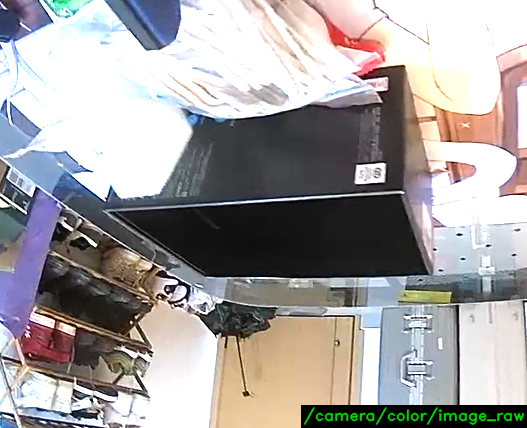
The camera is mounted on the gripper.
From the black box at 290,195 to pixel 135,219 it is 0.4ft.
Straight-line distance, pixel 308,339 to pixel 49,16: 8.3ft.
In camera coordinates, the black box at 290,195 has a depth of 0.7ft.
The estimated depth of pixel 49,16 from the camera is 0.7ft.
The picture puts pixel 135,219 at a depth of 0.9ft.
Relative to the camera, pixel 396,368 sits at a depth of 6.0ft.
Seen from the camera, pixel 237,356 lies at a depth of 8.9ft.
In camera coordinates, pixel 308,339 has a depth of 8.5ft.
